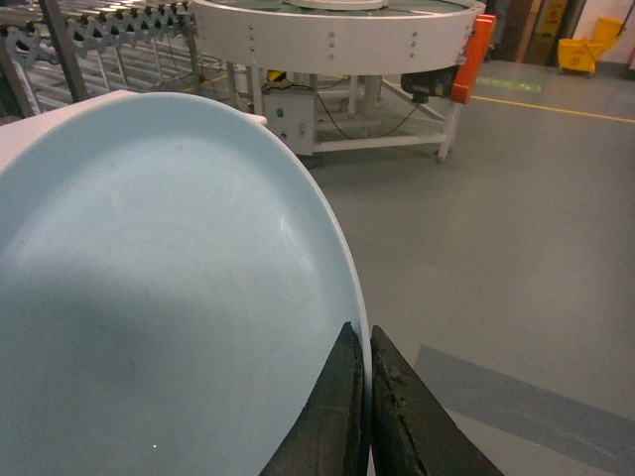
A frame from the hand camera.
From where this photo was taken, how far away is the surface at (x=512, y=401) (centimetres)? The camera is 114.9 centimetres from the surface at (x=512, y=401).
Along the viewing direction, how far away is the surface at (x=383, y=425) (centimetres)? I'd say 7.7 centimetres.
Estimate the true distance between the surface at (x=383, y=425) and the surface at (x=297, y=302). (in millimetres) About 47 millimetres apart.
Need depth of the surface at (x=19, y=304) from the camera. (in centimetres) About 14.0 centimetres.
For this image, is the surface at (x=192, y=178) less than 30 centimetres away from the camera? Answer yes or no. yes
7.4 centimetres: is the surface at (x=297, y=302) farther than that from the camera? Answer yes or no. yes
